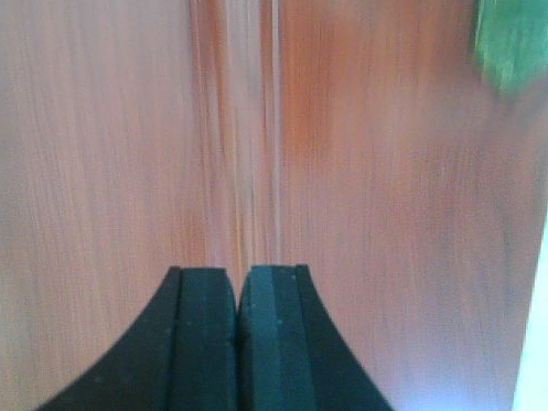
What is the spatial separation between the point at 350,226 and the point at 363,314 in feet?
0.324

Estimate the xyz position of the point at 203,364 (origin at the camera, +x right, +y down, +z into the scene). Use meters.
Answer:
(-0.010, 0.022, 0.078)

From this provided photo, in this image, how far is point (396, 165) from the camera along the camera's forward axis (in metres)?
0.450

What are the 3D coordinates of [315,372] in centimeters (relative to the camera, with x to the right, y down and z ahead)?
(0.6, 2.3, 7.7)

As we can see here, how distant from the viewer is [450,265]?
1.696 feet

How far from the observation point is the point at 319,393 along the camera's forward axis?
0.072 metres

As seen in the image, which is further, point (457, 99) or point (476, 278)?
point (476, 278)

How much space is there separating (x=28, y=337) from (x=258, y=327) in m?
0.530

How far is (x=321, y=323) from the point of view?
0.089 metres

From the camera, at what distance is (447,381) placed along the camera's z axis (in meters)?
0.582

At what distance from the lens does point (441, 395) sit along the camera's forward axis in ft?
1.929

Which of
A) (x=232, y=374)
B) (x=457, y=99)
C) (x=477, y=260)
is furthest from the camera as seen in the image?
(x=477, y=260)

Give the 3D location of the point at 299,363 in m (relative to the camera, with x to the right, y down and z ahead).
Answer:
(0.003, 0.022, 0.078)

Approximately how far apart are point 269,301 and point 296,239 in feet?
1.309

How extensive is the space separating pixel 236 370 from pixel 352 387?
0.052 feet

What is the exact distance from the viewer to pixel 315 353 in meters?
0.082

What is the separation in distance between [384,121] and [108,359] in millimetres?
381

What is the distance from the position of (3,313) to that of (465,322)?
453 mm

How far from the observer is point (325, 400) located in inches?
2.81

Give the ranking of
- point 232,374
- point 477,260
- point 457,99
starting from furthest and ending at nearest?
point 477,260
point 457,99
point 232,374

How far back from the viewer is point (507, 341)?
1.909ft

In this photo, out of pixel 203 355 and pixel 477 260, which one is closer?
pixel 203 355
